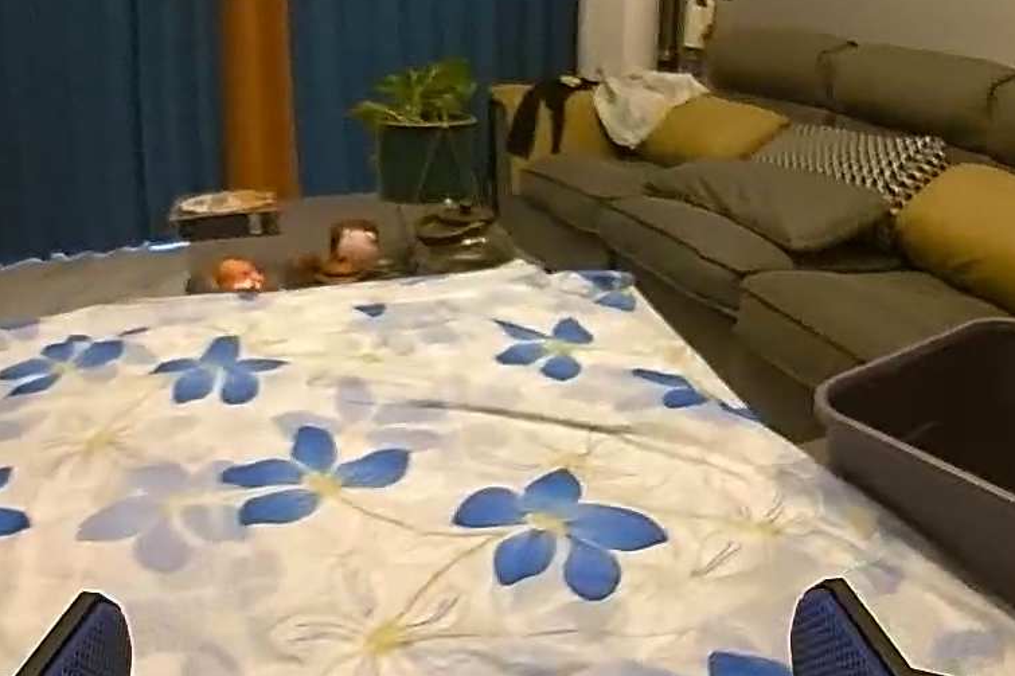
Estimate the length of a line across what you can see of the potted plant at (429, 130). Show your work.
True size ≈ 18.8 cm
Endpoints: (375, 134), (477, 128)
Size in the image = √((477 − 375)² + (134 − 128)²) = 102 px
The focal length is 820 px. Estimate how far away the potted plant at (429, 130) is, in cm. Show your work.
Distance from the camera = focal length × true size / size in the image = 820 × 18.8 / 102 = 151.1 cm
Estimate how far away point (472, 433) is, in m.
0.478
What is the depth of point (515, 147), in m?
2.801
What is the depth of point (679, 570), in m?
0.359
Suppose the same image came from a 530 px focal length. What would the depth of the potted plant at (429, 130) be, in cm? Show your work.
Distance from the camera = focal length × true size / size in the image = 530 × 18.8 / 102 = 97.7 cm
